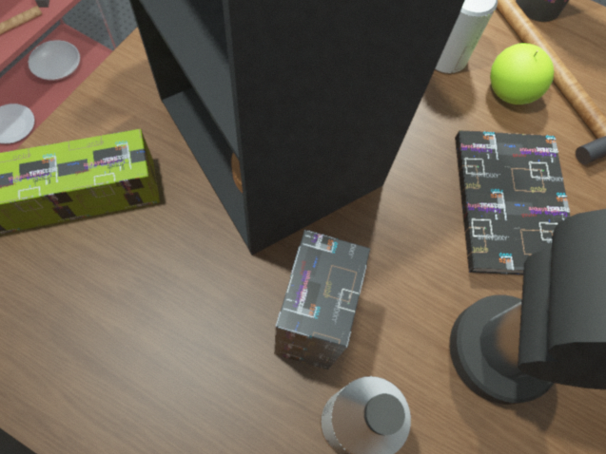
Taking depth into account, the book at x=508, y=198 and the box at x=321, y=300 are 34.3 centimetres apart.
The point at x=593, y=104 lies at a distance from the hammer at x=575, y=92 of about 3.1 centimetres.
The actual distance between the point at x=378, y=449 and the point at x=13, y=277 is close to 45.6 centimetres.
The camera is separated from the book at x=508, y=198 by 67.7 centimetres.
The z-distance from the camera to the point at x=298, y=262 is 48.1 centimetres.
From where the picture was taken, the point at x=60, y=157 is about 60.1 centimetres away.
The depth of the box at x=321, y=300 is 46.8 centimetres.
